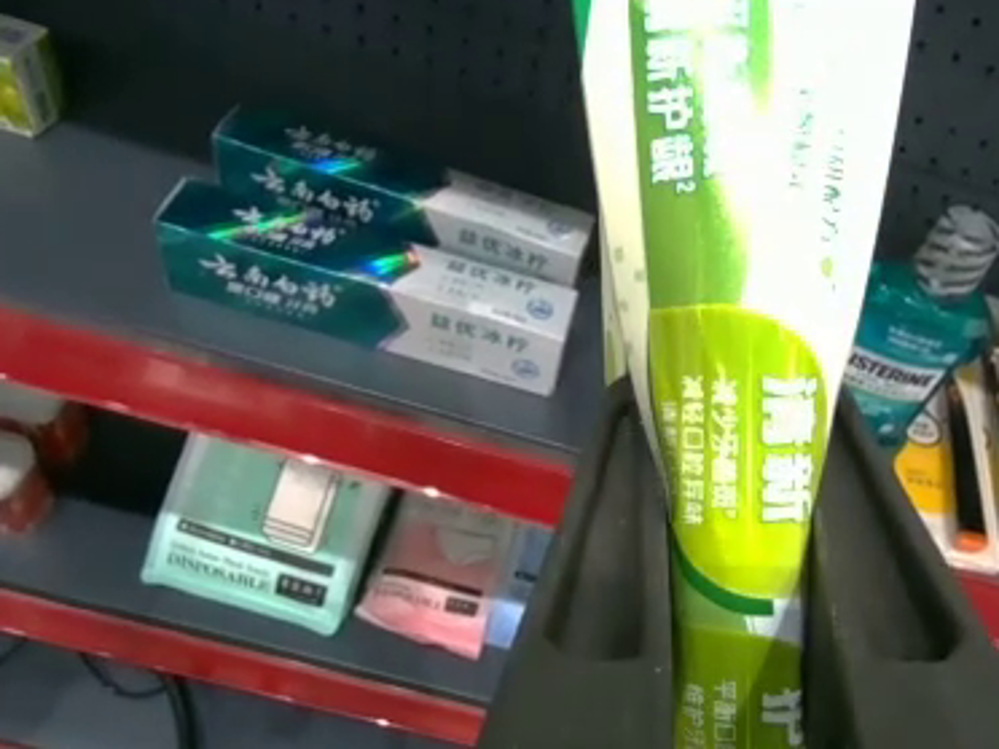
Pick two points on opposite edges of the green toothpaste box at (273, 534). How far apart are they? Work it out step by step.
Real size ~ 17.8 cm
Edge pixels: (164, 503), (360, 560)
Size in pixels = sqrt((360 - 164)**2 + (560 - 503)**2) = 204 px
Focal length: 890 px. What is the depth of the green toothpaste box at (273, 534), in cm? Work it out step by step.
Distance from the camera = focal length * real size / size in pixels = 890 * 17.8 / 204 = 77.7 cm
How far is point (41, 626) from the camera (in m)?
0.796
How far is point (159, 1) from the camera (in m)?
0.623
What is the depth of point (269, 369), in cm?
47.0
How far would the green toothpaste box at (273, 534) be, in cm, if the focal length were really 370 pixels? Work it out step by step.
Distance from the camera = focal length * real size / size in pixels = 370 * 17.8 / 204 = 32.3 cm
